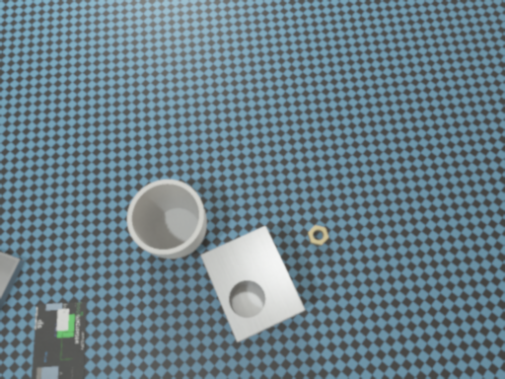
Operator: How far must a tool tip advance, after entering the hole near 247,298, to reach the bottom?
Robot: 1.7 in
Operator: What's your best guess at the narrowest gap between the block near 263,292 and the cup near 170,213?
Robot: 0.6 in
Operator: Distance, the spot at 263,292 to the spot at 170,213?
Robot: 5.6 in
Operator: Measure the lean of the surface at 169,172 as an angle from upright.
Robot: 90 degrees
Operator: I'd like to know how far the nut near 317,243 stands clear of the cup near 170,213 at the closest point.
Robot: 4.3 in
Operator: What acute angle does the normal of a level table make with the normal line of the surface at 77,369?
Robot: 0 degrees
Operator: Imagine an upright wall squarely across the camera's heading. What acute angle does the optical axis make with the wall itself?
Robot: 17 degrees
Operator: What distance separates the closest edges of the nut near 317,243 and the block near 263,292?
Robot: 1.7 in
